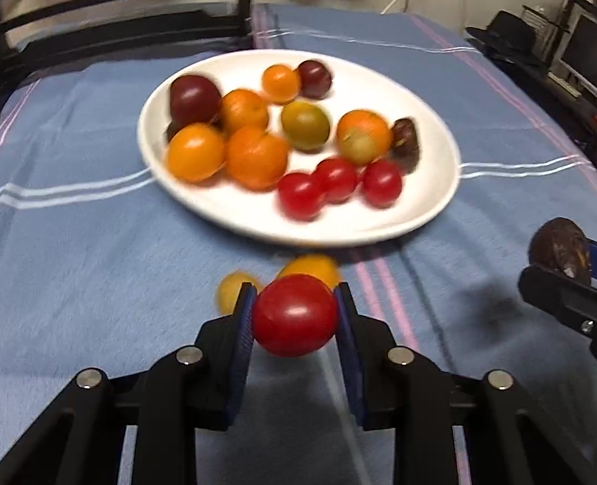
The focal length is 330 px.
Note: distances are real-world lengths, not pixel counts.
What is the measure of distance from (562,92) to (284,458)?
47.94 inches

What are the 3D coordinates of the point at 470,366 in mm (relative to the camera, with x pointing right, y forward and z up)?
(102, 171, -77)

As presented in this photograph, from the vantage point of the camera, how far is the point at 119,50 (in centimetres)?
31.1

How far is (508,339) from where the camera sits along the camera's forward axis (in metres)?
0.18

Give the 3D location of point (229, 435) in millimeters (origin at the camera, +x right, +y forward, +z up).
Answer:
(-32, 139, -94)

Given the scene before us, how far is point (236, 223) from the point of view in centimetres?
16.8

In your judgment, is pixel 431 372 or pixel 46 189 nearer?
pixel 431 372

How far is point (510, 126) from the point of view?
34.6 cm

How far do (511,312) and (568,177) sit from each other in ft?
0.76

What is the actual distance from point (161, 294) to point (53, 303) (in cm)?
7.1

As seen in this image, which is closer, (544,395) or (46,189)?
(544,395)

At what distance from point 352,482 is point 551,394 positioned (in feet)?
0.47

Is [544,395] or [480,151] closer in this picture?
[544,395]

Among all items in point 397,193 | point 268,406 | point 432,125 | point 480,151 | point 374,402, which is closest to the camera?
point 374,402

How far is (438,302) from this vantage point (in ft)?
0.64

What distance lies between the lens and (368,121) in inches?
9.16

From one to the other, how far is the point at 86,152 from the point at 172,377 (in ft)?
0.82

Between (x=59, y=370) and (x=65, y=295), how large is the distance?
4.7cm

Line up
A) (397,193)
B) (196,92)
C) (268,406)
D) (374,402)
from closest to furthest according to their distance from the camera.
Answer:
1. (374,402)
2. (268,406)
3. (196,92)
4. (397,193)

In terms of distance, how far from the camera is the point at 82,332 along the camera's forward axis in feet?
0.50

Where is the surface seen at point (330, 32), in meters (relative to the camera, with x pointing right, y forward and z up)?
(0.053, 0.451, 0.333)

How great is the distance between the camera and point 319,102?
30.6cm

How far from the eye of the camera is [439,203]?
198 mm
